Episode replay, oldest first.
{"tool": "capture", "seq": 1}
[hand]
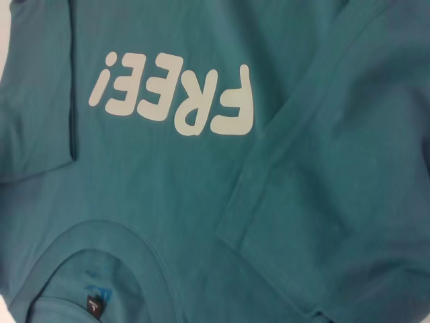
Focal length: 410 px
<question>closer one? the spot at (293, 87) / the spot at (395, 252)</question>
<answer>spot at (395, 252)</answer>
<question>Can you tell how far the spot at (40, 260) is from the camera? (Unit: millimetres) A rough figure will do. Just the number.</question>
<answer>362</answer>
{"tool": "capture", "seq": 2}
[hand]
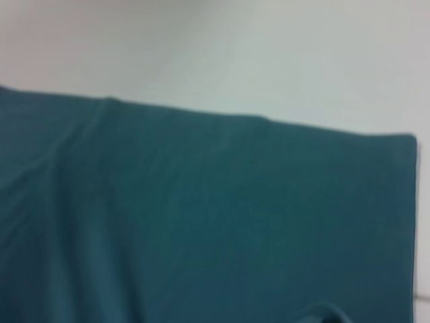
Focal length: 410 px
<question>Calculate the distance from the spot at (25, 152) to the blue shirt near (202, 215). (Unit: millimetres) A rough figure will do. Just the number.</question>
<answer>224</answer>
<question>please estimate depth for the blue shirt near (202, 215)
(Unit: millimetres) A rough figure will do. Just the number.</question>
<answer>368</answer>
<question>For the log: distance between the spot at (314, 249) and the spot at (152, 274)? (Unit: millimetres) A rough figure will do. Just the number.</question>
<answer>132</answer>
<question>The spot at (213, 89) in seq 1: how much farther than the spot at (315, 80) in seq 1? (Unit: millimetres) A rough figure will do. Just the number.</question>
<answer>46</answer>
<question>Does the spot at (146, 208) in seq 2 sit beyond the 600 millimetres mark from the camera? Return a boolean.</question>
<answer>false</answer>
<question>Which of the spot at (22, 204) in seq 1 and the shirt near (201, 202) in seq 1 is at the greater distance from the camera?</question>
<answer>spot at (22, 204) in seq 1</answer>
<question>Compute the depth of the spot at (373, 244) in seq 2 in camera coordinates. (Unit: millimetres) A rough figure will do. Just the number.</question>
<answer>333</answer>
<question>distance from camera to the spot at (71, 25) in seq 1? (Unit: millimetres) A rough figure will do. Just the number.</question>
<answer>415</answer>
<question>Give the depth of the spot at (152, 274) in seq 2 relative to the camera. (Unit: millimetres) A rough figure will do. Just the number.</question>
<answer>325</answer>
